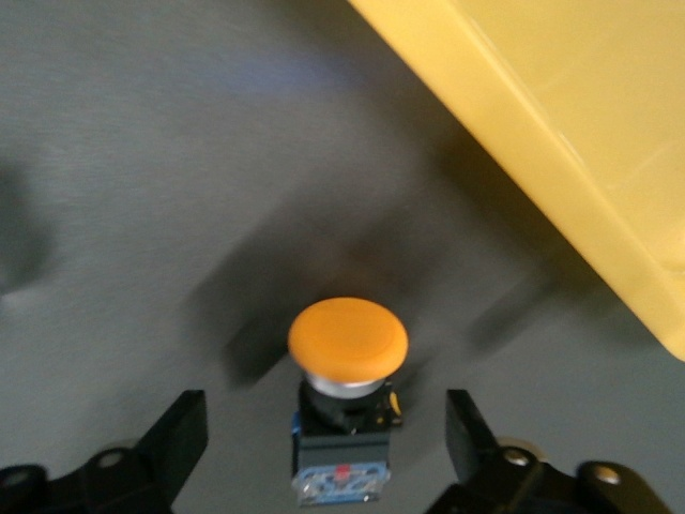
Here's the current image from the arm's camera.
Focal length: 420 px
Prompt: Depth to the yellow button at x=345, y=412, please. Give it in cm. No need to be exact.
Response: 14 centimetres

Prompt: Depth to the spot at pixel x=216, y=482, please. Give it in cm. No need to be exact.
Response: 19 centimetres

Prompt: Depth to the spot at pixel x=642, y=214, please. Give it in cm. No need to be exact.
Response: 15 centimetres

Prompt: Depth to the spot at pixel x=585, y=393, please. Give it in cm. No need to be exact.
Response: 20 centimetres

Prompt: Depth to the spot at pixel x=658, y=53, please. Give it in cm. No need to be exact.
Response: 13 centimetres

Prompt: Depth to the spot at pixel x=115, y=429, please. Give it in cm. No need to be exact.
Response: 17 centimetres

